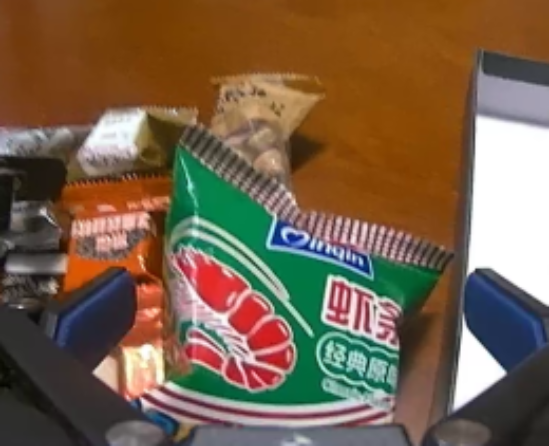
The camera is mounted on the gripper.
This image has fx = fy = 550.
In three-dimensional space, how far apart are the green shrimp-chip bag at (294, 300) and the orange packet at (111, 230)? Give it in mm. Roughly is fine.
120 millimeters.
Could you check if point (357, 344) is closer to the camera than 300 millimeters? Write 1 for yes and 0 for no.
1
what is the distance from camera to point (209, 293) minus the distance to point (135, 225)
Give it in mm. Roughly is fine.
-92 millimeters.
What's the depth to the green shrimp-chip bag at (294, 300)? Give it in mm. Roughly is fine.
155 millimeters.
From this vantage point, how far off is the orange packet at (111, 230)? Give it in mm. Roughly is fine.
244 millimeters.
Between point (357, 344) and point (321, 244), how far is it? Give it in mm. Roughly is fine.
33 millimeters.
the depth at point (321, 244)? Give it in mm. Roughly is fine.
169 millimeters.
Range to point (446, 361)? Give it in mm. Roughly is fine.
198 millimeters.
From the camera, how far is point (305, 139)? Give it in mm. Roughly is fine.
298 millimeters.
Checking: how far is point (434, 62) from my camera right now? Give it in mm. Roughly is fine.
341 millimeters.
